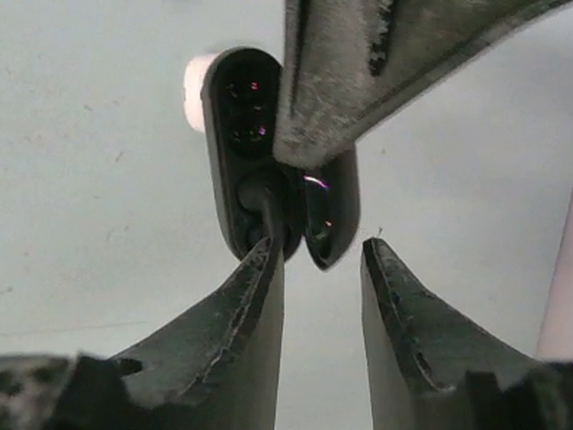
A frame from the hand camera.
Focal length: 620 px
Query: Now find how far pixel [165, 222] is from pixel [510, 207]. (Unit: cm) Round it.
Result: They're about 34 cm apart.
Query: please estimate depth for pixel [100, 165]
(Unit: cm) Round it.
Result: Somewhere near 41 cm.
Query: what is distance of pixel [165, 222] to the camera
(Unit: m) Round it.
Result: Close to 0.44 m.
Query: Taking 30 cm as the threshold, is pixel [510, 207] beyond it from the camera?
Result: Yes
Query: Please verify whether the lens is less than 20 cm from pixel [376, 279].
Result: Yes
